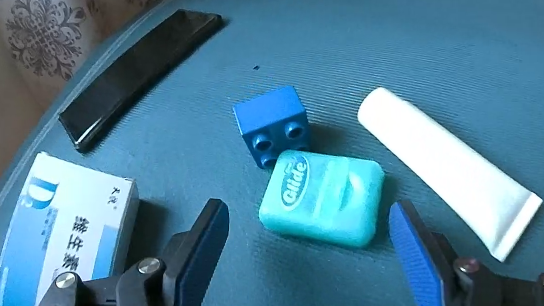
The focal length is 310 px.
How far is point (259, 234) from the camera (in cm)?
13.2
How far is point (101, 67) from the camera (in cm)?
25.9
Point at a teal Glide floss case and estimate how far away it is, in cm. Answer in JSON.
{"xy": [322, 196], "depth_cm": 12.3}
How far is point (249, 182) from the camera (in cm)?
15.1
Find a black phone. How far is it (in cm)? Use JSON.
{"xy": [139, 74], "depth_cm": 21.8}
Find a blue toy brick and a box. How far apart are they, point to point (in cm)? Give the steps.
Blue toy brick: pixel (272, 124), depth ≈ 13.4 cm
Box: pixel (64, 234), depth ≈ 10.3 cm
Difference in the image plane ≈ 11.0 cm
Depth difference = 13.4 - 10.3 = 3.1 cm
Straight-line distance = √(difference in the image plane² + depth difference²) = √(11.0² + 3.1²) = 11.4 cm
